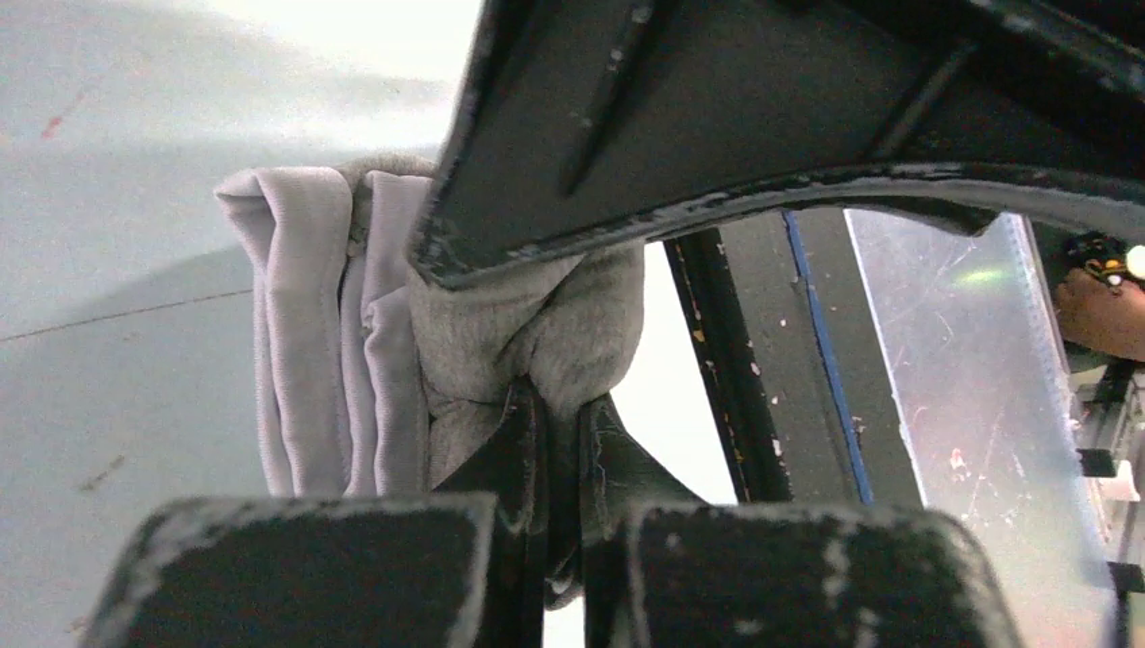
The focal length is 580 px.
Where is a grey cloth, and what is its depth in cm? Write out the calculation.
Pixel: (546, 324)
Opposite edges: (424, 378), (634, 352)
Span in the image = √((634 - 424)² + (378 - 352)²) = 212 px
Real span ≈ 4.7 cm
Depth = focal length · real span / span in the image = 580 · 4.7 / 212 = 12.9 cm
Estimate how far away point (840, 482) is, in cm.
28.2
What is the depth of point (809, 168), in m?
0.078
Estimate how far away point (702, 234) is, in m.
0.254
